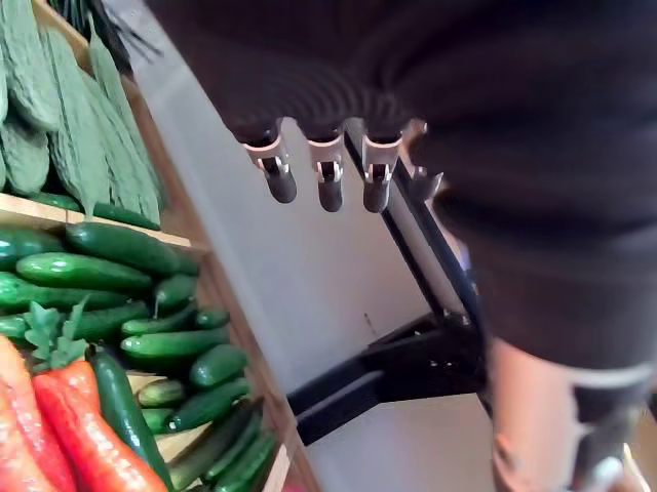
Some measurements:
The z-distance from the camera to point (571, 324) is sixty-one millimetres.
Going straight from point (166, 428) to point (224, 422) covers one hundred three millimetres.
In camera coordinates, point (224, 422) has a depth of four hundred fifty-three millimetres.
